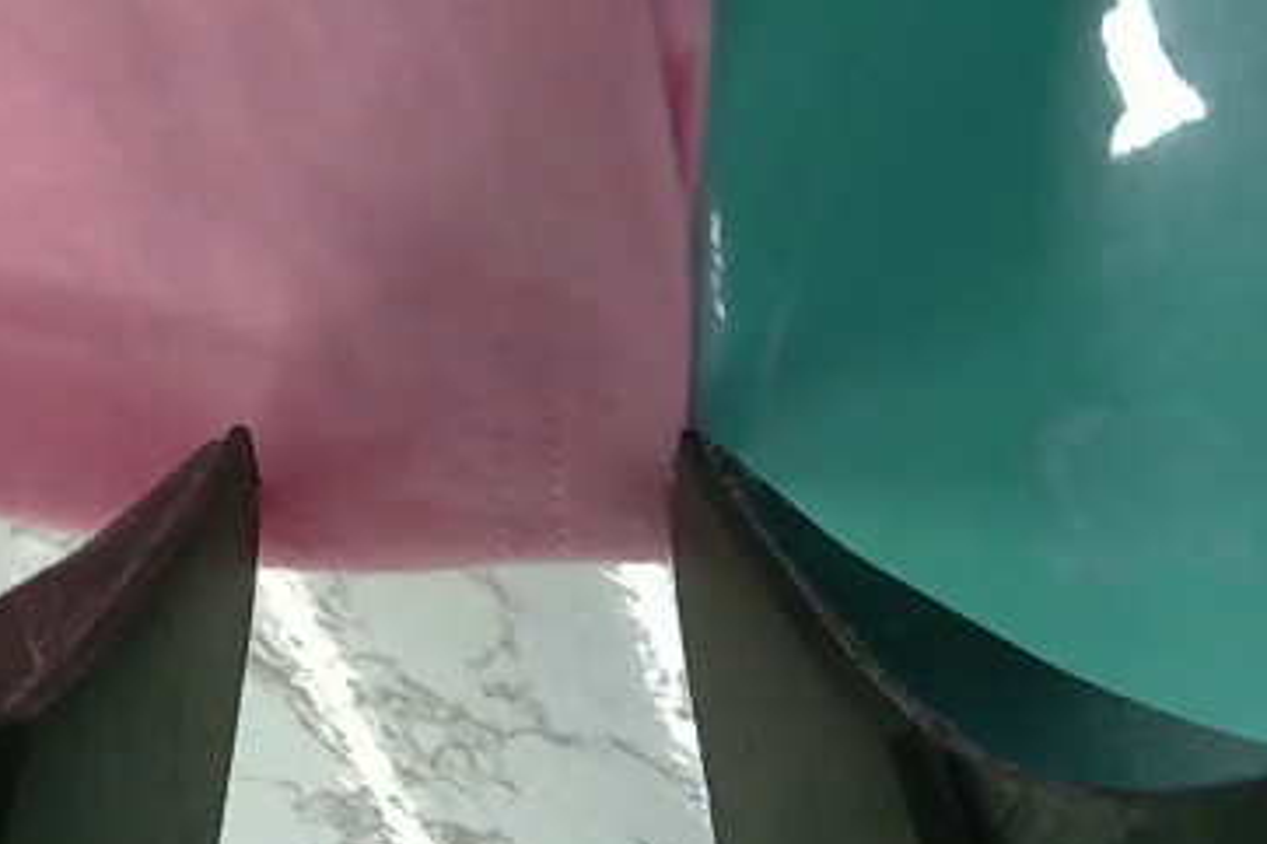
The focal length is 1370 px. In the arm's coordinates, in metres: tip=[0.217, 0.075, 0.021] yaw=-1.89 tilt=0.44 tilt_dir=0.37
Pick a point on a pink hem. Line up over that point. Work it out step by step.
Pink hem: at (418, 488)
Where the gripper would land: (486, 422)
Offset right in the image ≈ -0.008 m
Offset up in the image ≈ -0.011 m
Image right, in the arm's axes = (cos(yaw), sin(yaw)) = (cos(-1.89), sin(-1.89)) = (-0.314, -0.949)
Image up, in the arm's axes = (-sin(yaw), cos(yaw)) = (0.949, -0.314)
Move = offset right × image right + offset up × image up = -0.008 × (-0.314, -0.949) + (-0.011) × (0.949, -0.314) = (-0.008, 0.011) m
New position = tip + move = (0.217, 0.075) + (-0.008, 0.011) = (0.209, 0.086) m
Length of the move = √((-0.008)² + 0.011²) = 0.014 m
Lined up to begin with (within 0.02 m)? 0.014 < 0.02, so yes
